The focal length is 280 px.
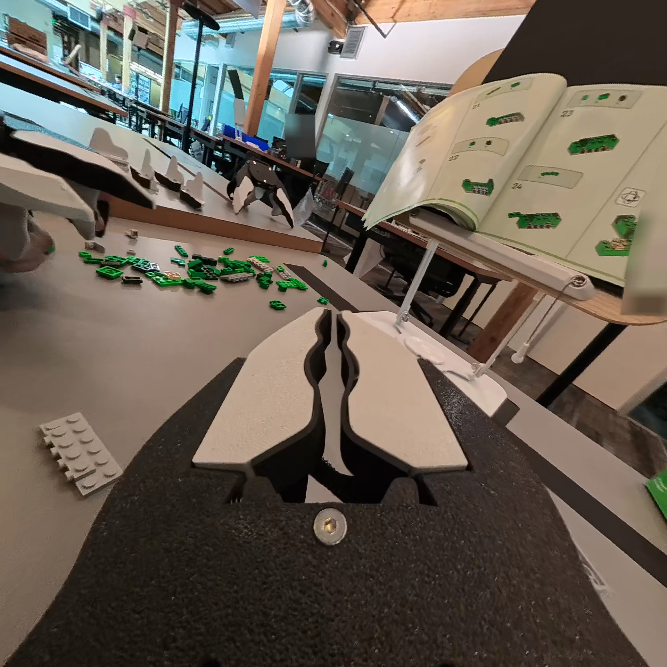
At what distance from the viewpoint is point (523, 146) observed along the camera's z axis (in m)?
0.292

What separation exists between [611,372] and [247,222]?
12.199 ft

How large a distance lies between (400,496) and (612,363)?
386.0 centimetres

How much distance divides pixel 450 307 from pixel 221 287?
392.4cm

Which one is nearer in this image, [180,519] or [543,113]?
[180,519]

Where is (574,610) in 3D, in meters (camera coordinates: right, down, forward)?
(0.038, 0.043, 0.044)

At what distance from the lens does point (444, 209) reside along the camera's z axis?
0.307m

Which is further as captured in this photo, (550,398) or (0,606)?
(550,398)

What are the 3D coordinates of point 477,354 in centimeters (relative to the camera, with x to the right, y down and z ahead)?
(118.7, 17.6, 230.8)

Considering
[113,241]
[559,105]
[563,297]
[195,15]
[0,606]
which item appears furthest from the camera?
[195,15]

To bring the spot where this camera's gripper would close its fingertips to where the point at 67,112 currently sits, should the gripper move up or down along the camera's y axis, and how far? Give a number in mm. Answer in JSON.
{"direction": "up", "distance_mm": 738}

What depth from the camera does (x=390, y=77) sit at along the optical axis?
415.9 cm

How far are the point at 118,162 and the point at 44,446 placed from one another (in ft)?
2.051

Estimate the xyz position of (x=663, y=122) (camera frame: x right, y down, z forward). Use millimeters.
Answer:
(293, -187, 249)

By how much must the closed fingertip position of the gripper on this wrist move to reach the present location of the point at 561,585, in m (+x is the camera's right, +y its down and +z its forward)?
(0.038, 0.051, -0.097)

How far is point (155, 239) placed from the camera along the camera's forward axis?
398 mm

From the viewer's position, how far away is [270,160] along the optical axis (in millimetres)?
2923

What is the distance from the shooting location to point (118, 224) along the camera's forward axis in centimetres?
39.5

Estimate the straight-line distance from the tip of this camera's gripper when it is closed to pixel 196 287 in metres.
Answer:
0.249

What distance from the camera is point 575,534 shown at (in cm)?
22.2

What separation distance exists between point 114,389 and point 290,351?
15.1cm

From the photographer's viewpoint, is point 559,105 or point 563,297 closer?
point 563,297

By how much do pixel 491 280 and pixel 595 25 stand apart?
5.445 feet

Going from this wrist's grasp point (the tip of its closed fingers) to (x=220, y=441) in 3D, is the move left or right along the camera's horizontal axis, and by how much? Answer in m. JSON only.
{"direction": "left", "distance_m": 0.028}

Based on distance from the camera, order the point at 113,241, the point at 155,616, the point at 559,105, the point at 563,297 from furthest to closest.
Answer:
the point at 113,241 → the point at 559,105 → the point at 563,297 → the point at 155,616

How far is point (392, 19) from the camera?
13.057 ft

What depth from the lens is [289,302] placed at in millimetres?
391
